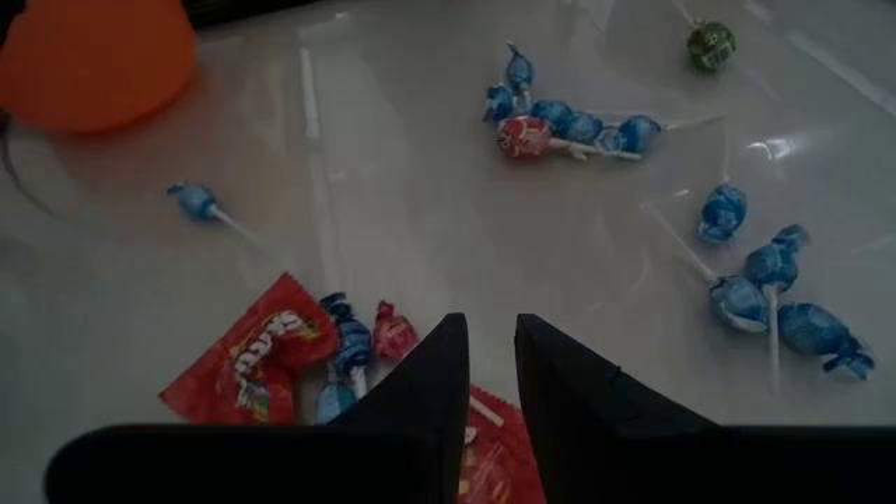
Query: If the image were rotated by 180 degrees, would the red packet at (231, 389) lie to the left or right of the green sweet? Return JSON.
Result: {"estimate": "right"}
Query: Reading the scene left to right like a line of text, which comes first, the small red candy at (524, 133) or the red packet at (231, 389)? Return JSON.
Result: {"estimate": "the red packet"}
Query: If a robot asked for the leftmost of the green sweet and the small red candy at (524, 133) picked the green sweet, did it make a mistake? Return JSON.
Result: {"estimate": "yes"}
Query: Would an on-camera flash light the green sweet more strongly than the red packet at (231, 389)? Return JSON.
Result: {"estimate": "no"}
